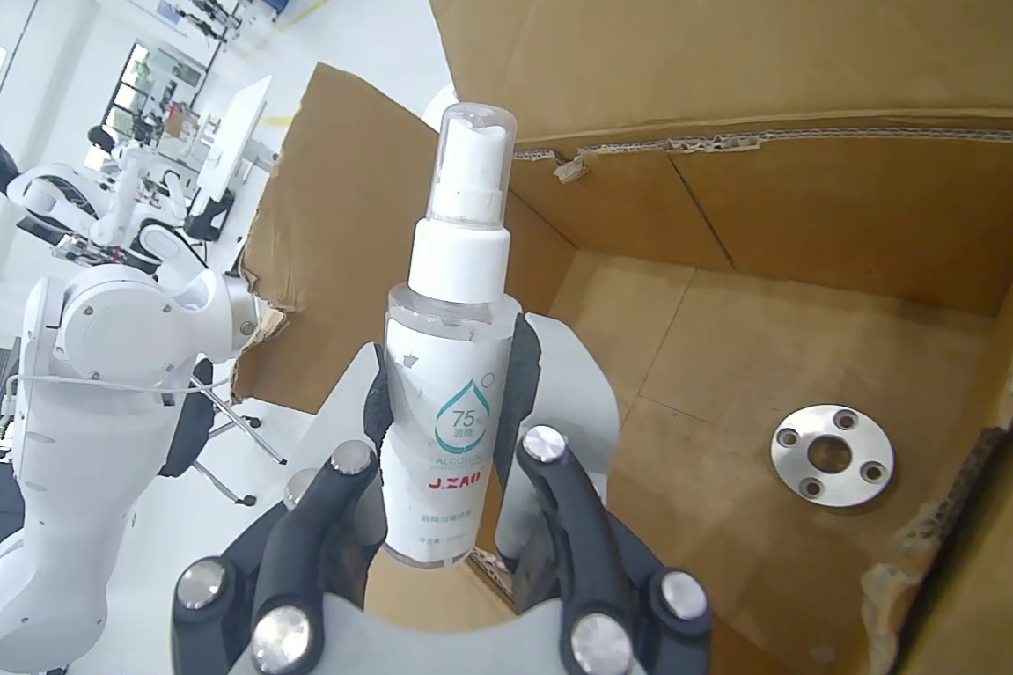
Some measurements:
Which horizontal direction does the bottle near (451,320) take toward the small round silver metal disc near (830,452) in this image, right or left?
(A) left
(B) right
(B) right
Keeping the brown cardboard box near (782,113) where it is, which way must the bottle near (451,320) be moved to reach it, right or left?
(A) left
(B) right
(B) right
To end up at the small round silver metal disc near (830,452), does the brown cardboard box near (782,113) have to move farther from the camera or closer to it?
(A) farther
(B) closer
(A) farther
